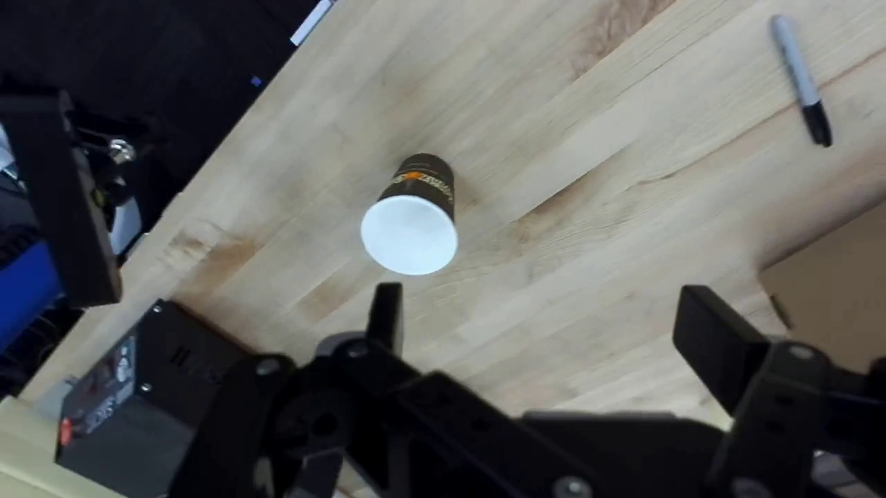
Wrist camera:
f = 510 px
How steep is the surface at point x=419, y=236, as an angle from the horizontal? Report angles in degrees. 2
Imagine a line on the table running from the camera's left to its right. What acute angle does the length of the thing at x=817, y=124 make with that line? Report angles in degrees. 53
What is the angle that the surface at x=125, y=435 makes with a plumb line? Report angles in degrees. 87
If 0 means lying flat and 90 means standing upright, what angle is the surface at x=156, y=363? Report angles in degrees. 88
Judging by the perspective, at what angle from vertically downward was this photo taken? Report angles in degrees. 38
